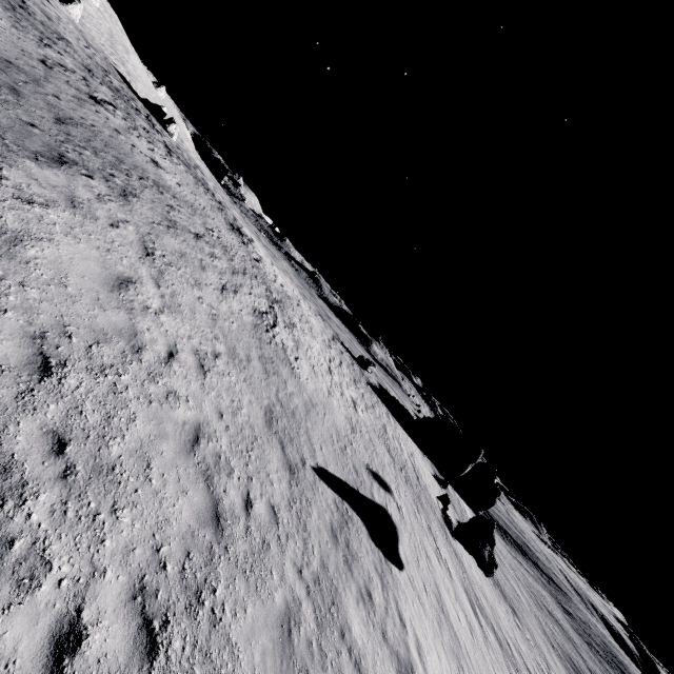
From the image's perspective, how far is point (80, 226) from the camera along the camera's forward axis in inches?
318

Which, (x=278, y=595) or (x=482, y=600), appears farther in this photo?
(x=482, y=600)

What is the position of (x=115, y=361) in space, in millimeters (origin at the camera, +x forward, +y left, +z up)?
(6574, 4325, -483)

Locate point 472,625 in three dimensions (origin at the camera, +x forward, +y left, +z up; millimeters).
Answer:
(18359, -7372, -15692)

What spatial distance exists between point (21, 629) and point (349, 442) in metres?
14.9

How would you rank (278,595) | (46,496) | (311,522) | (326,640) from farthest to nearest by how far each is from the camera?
(311,522) > (326,640) > (278,595) > (46,496)

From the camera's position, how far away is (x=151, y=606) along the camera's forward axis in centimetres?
459

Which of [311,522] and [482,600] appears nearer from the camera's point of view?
[311,522]

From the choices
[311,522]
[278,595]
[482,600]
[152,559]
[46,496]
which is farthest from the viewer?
[482,600]

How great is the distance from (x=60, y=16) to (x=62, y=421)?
3198cm

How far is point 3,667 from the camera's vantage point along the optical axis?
3158mm

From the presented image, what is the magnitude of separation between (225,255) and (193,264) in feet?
14.5

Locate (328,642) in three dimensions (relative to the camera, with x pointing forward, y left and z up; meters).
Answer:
(7.23, 0.19, -6.56)

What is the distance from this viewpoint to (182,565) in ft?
17.5

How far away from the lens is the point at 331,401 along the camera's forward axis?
18.9 metres

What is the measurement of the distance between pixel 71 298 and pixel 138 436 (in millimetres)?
3056

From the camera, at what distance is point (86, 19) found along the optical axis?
44.0 m

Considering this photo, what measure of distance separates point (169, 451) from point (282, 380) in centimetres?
781

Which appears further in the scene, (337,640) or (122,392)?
(337,640)

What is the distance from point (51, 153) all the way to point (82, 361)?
264 inches

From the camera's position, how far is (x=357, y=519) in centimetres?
1261

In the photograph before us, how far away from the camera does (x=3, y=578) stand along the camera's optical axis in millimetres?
3498

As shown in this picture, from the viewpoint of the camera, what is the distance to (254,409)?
10656mm
